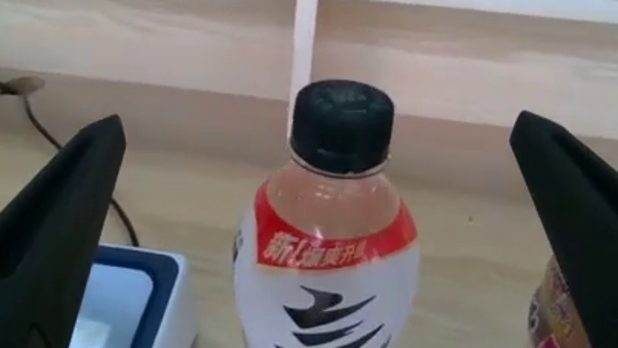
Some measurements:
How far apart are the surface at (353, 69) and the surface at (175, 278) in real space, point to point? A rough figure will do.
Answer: 31 cm.
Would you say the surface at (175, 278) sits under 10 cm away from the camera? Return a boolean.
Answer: False
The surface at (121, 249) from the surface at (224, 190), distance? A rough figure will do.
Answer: 16 cm.
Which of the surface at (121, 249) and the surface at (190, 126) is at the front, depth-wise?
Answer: The surface at (121, 249).
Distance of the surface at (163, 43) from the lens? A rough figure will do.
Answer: 53 cm.
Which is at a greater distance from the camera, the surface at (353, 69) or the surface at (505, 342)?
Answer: The surface at (353, 69).
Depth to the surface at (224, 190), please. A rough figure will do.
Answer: 42 cm.
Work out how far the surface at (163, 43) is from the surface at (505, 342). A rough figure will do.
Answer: 42 cm.
